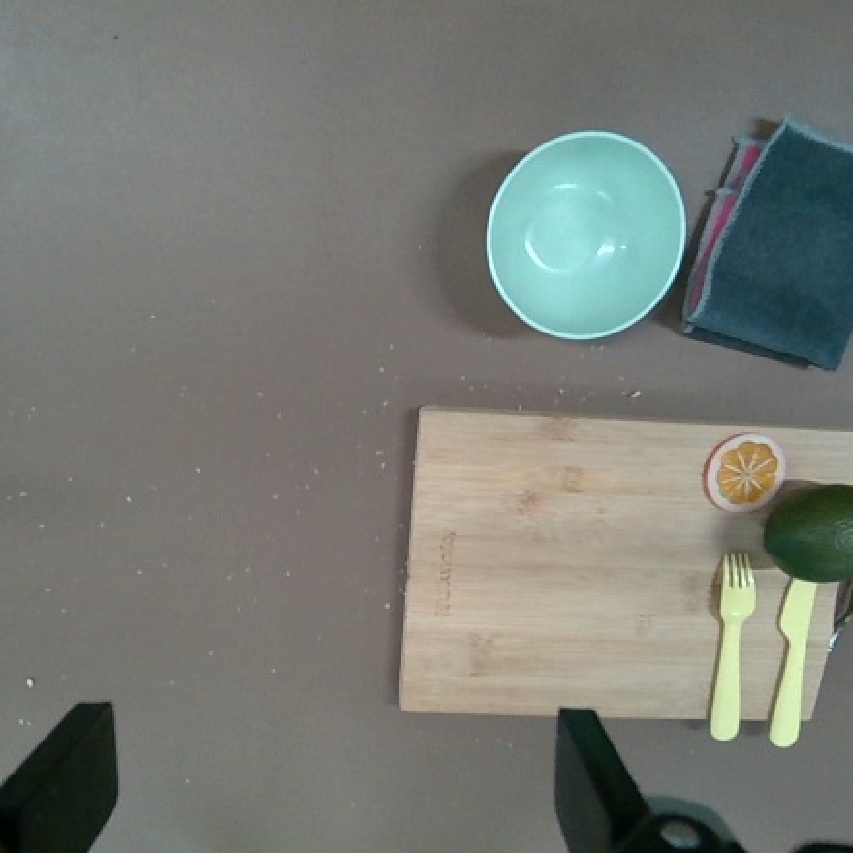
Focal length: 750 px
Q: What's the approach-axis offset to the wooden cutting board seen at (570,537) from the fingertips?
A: Ignoring sideways offset, the wooden cutting board is ahead of the fingertips along the tool axis by 36.9 cm.
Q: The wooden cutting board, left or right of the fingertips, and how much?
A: For the fingers to line up with the wooden cutting board, the hand should shift 14.3 cm to the right.
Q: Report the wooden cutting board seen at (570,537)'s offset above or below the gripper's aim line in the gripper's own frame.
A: The gripper's vertical error to the wooden cutting board seen at (570,537), expressed in its own frame, is 4.4 cm down.
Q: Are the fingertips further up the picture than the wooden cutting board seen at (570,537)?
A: No.
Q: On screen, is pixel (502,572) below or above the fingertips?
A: In the frame, pixel (502,572) is above the fingertips.
